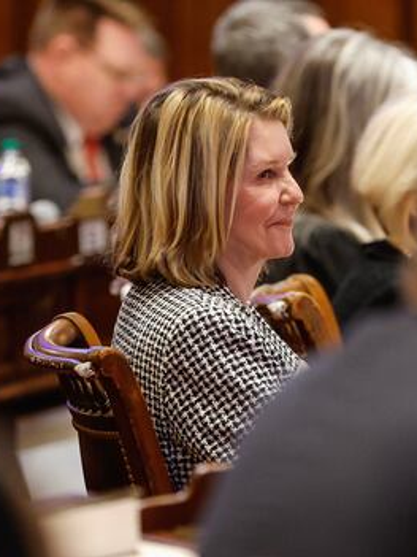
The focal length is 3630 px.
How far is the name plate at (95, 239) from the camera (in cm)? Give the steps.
Edges: (93, 219), (93, 255)
Physical size ~ 11.1 cm
Apparent size = 255 - 219 = 36 px
Distance from the camera = focal length * physical size / apparent size = 3630 * 11.1 / 36 = 1119.2 cm
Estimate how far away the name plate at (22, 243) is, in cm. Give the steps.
Edges: (18, 220), (21, 265)
Physical size ~ 13.1 cm
Apparent size = sqrt((21 - 18)**2 + (265 - 220)**2) = 45 px
Distance from the camera = focal length * physical size / apparent size = 3630 * 13.1 / 45 = 1056.7 cm
